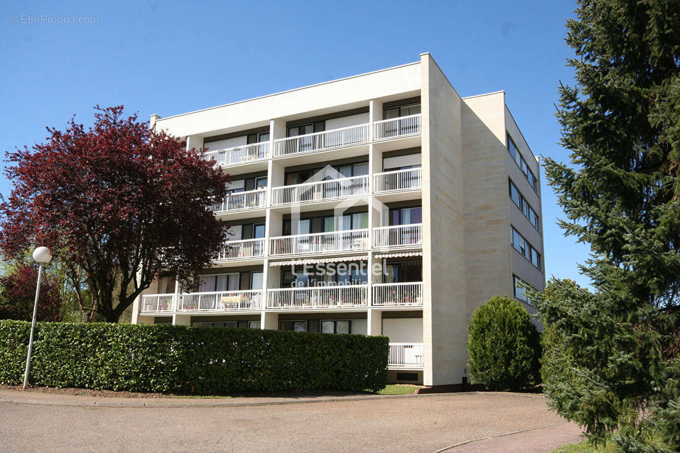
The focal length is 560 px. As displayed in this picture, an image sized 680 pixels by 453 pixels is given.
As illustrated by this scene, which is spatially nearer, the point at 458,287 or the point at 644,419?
the point at 644,419

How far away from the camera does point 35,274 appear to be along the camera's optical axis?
1266 inches

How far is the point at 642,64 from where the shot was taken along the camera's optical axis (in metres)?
8.54

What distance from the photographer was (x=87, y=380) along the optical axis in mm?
15602

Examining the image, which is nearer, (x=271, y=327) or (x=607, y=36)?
(x=607, y=36)

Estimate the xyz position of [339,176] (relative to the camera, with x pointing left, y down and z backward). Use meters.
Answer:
(0.02, -2.70, -30.33)

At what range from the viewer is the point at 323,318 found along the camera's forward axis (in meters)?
29.0

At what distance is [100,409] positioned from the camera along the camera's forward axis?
41.8 ft

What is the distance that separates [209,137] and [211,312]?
1155cm

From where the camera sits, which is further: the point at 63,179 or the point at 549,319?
the point at 63,179

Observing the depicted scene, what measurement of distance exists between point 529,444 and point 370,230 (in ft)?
57.8

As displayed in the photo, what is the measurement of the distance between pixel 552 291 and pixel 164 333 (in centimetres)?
1098

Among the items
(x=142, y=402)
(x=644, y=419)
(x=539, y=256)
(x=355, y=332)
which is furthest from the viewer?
(x=539, y=256)

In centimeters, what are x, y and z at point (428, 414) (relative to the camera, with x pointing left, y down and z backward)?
(-219, 468, -1388)

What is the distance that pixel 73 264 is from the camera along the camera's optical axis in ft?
62.6

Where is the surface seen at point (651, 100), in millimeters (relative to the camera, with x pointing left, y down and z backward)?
(-4610, -1866, -8258)

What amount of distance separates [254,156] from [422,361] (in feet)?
50.3

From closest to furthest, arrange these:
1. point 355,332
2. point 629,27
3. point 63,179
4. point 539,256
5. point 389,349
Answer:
point 629,27 → point 63,179 → point 389,349 → point 355,332 → point 539,256

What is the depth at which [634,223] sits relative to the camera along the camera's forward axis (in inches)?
299

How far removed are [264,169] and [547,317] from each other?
26.4 m

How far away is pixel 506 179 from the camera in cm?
3034

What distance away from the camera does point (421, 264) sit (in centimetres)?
2702

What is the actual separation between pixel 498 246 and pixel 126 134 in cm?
1965
